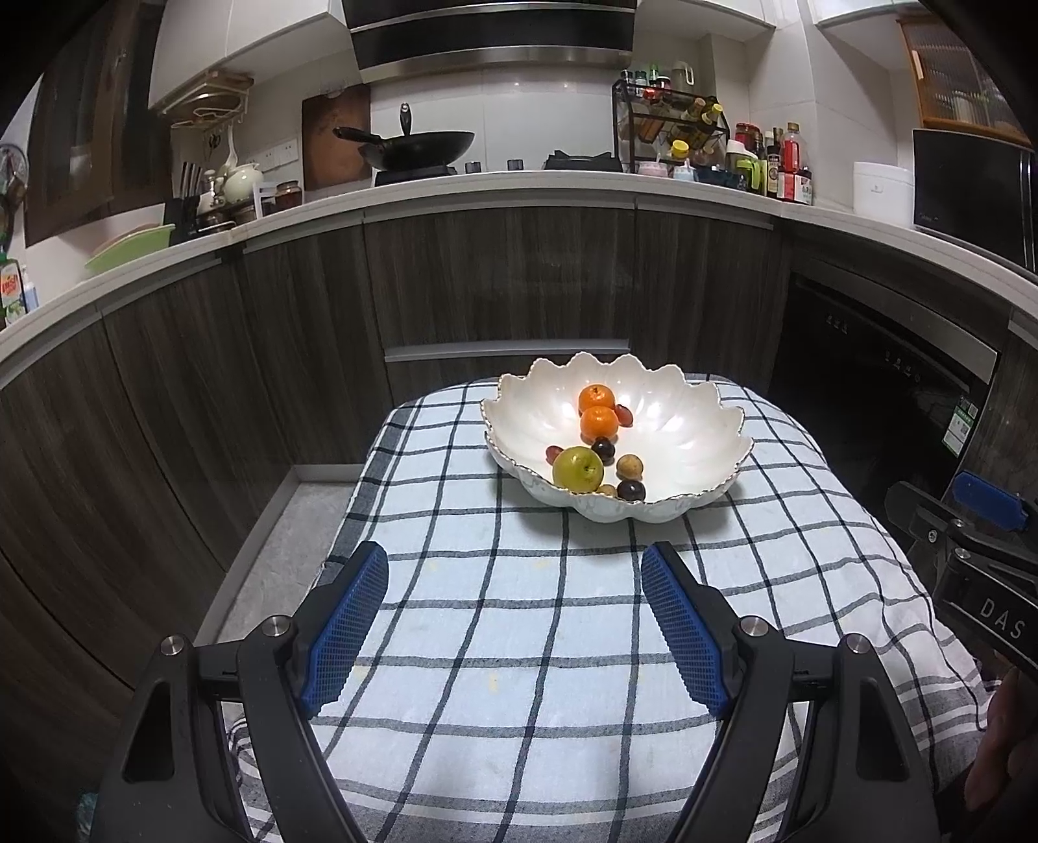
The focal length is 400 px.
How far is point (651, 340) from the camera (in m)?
0.874
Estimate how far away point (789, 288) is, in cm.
72.5
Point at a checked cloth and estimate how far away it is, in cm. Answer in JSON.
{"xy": [519, 622], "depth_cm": 27.2}
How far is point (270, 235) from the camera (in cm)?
71.7
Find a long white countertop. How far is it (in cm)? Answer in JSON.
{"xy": [519, 189], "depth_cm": 67.5}
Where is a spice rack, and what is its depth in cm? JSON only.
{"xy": [668, 130], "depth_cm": 89.4}
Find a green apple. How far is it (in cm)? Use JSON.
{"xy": [577, 467], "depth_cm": 35.1}
